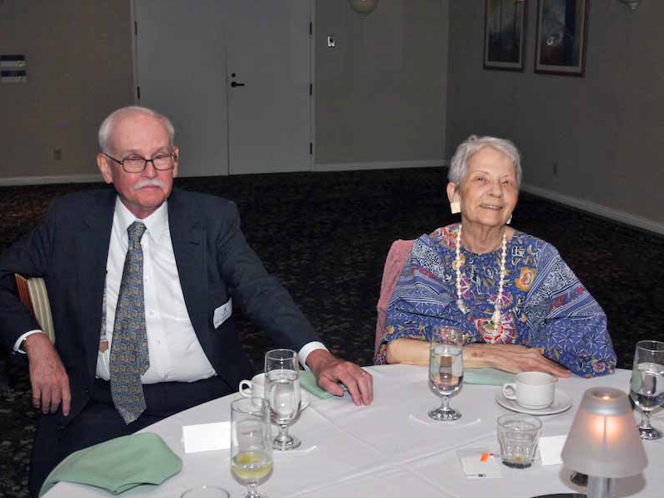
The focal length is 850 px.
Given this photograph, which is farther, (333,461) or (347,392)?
(347,392)

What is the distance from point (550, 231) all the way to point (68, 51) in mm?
5698

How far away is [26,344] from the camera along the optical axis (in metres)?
2.27

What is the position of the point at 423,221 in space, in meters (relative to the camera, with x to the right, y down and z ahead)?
(0.87, -0.26, 7.99)

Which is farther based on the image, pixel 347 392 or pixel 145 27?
pixel 145 27

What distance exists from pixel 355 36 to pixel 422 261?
8.48 metres

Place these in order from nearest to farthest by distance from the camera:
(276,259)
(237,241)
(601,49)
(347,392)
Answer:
(347,392) < (237,241) < (276,259) < (601,49)

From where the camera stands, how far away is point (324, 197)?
9.12 metres

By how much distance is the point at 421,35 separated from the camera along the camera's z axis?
10972 mm

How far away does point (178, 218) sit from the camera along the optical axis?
2486 mm

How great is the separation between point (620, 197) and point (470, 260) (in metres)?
5.76

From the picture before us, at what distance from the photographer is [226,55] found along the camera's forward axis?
1025cm

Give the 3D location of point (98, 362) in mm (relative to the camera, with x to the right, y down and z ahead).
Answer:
(-664, 322, 2411)

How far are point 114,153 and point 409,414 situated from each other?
3.70ft

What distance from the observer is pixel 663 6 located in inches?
279

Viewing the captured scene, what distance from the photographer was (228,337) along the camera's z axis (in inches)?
99.8

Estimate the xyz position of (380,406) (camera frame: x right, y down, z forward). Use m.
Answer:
(0.11, 0.36, 1.96)

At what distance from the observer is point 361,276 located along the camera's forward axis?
6070 mm

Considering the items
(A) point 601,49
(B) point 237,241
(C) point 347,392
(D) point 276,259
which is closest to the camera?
(C) point 347,392

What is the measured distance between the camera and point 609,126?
313 inches

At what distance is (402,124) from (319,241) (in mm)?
4438

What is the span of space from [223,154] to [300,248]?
156 inches
